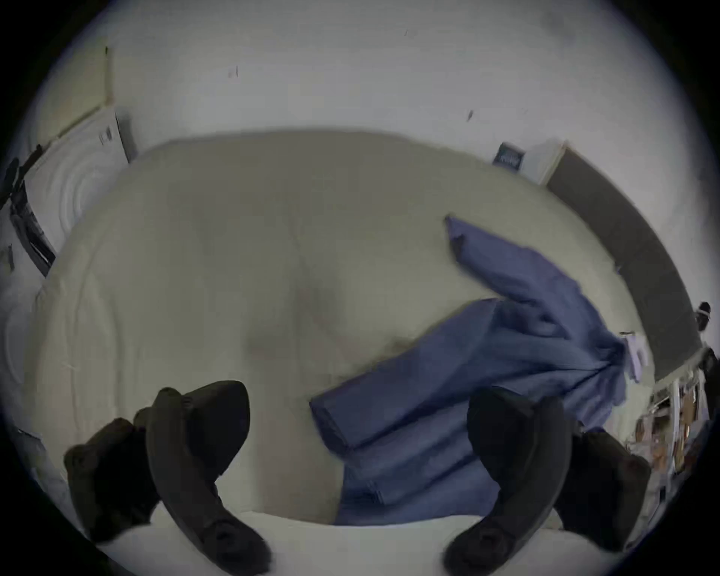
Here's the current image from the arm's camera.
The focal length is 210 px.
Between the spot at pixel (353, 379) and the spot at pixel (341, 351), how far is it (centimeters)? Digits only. 2.7
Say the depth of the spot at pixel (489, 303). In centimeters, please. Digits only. 21.9
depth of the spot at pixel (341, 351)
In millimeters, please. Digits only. 182
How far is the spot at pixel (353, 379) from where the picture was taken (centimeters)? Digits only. 16.7
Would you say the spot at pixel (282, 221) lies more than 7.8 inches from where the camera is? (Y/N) Y
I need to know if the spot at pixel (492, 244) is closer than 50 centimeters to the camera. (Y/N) Y
